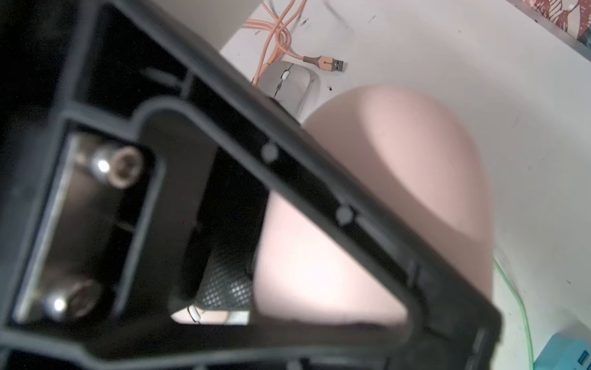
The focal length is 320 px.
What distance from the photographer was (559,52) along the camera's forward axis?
0.360m

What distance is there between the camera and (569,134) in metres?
0.326

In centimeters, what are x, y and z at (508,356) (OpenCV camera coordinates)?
(20.9, 15.8, 27.3)

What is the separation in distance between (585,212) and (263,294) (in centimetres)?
39.8

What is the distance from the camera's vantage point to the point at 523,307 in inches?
11.15

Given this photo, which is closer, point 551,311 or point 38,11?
point 38,11

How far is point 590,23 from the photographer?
1.186ft

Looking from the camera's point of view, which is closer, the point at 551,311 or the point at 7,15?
the point at 7,15

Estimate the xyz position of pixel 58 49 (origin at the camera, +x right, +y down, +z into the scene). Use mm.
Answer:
(-37, -20, 60)

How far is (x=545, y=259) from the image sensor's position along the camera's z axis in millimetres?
293

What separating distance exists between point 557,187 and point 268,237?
383 millimetres

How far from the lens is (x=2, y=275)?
0.058m

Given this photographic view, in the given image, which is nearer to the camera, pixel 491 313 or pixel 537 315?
pixel 491 313

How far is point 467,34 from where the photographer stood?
387 mm

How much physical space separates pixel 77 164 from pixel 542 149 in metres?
0.422

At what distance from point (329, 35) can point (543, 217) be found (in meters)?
0.329

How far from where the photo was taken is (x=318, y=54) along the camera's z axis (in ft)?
1.346

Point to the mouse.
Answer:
(394, 193)
